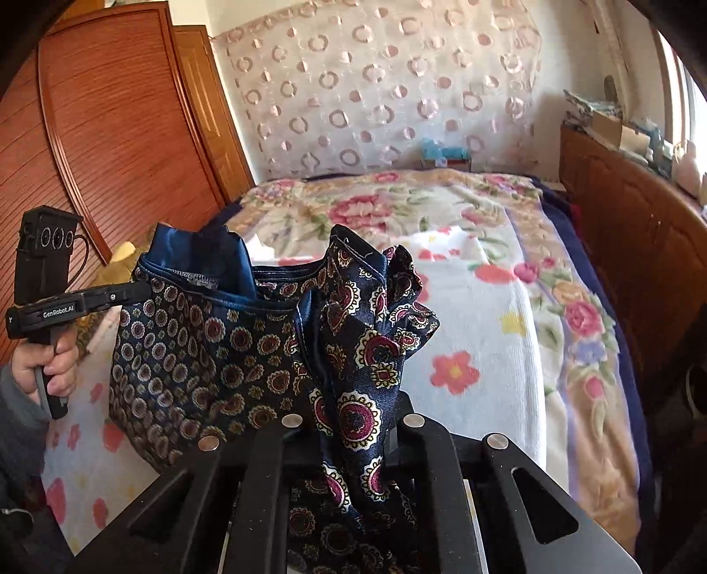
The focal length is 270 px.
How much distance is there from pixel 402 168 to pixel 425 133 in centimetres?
31.3

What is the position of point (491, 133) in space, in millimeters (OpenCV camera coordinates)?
(880, -1073, 1352)

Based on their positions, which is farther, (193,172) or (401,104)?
(401,104)

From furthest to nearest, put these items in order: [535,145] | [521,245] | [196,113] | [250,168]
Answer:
1. [250,168]
2. [535,145]
3. [196,113]
4. [521,245]

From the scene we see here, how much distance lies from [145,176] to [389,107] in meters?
1.461

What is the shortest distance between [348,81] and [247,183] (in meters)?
1.116

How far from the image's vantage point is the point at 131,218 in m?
0.755

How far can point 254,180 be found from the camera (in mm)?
2043

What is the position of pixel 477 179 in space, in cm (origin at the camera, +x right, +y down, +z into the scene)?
(56.7, -55.5, 107.7)

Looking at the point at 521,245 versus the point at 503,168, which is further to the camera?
the point at 503,168

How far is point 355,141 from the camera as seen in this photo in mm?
1670

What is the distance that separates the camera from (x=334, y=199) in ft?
3.799

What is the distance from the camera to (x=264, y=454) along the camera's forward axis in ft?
0.207

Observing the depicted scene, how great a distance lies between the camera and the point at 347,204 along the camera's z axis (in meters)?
1.102

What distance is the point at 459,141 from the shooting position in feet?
4.830

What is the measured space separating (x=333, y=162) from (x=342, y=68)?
0.722 metres

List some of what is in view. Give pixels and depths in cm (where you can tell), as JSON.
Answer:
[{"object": "floral bedspread", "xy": [398, 212], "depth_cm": 98.8}, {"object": "wooden wardrobe", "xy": [111, 146]}]

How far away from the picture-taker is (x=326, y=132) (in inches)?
65.46
